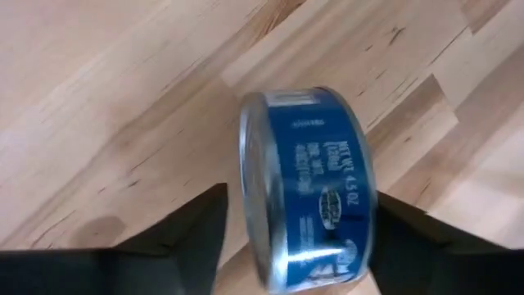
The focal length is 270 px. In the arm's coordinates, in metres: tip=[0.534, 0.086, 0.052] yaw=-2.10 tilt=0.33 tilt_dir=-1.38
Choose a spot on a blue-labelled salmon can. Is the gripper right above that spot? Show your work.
Blue-labelled salmon can: at (309, 191)
Spot straight below the gripper: (292, 193)
Offset right in the picture ≈ -0.008 m (as if seen from straight overhead; perspective puts the point's pixel right of the landing spot)
Offset up in the picture ≈ 0.012 m
Picture right, in the arm's axes = (cos(yaw), sin(yaw)) = (cos(-2.10), sin(-2.10)) = (-0.505, -0.863)
Picture up, in the arm's axes = (-sin(yaw), cos(yaw)) = (0.863, -0.505)
Move = offset right * picture right + offset up * picture up = -0.008 * (-0.505, -0.863) + 0.012 * (0.863, -0.505) = (0.014, 0.001) m
Target = tip + move = (0.534, 0.086) + (0.014, 0.001) = (0.548, 0.087) m
Length of the move = sqrt(0.014^2 + 0.001^2) = 0.014 m
Lined up (within 0.02 m)? 0.014 < 0.02, so yes
